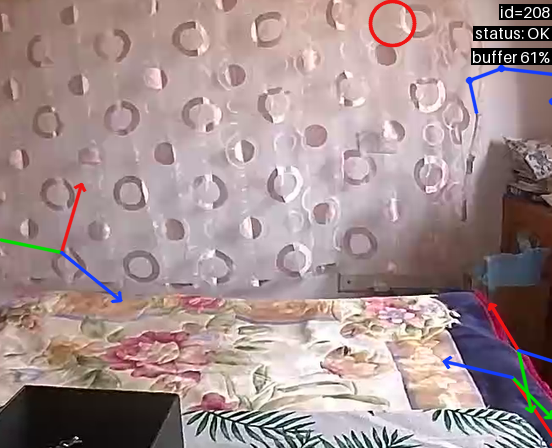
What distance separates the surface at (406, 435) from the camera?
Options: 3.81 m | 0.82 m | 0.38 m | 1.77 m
0.38 m

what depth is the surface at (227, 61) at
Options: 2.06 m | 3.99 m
2.06 m

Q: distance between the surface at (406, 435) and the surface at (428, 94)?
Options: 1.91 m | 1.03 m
1.91 m

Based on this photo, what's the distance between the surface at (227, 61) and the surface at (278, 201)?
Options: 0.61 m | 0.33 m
0.61 m

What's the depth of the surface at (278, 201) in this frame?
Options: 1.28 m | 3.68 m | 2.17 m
2.17 m

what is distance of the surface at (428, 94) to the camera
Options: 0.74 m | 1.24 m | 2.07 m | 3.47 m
2.07 m

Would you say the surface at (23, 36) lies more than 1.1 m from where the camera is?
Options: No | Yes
Yes

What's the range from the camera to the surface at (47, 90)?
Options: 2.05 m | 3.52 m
2.05 m

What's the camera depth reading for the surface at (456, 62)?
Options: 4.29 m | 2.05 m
2.05 m

